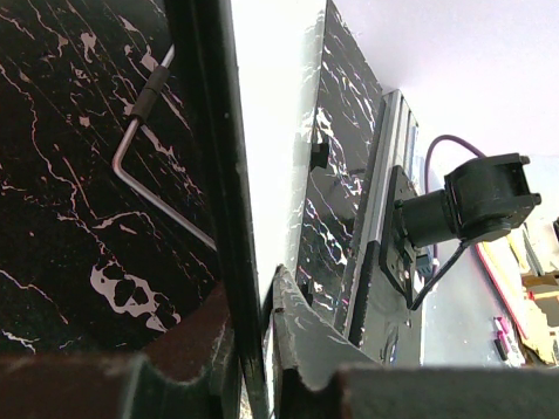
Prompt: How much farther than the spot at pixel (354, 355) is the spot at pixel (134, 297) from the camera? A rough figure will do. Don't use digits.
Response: Six inches.

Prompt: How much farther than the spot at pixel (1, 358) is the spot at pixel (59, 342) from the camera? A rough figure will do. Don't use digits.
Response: Seven inches.

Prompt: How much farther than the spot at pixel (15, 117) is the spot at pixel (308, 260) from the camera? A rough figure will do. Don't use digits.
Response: Seven inches.

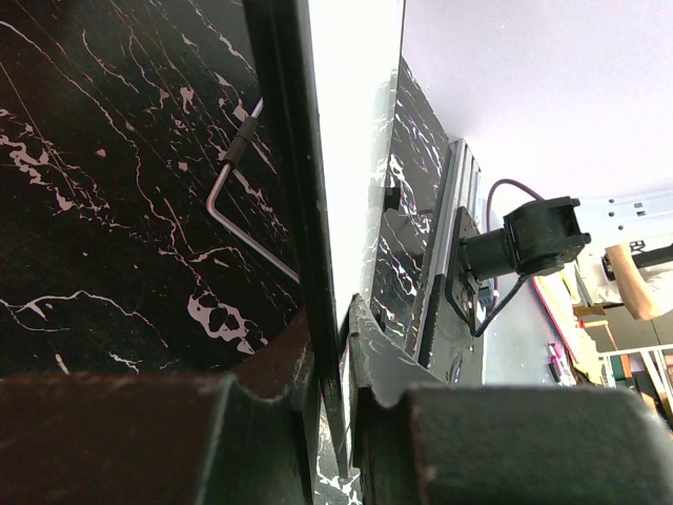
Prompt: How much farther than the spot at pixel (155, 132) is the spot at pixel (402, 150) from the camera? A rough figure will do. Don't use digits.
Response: Twelve inches.

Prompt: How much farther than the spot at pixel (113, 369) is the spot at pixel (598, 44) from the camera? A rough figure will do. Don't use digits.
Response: Seventeen inches.

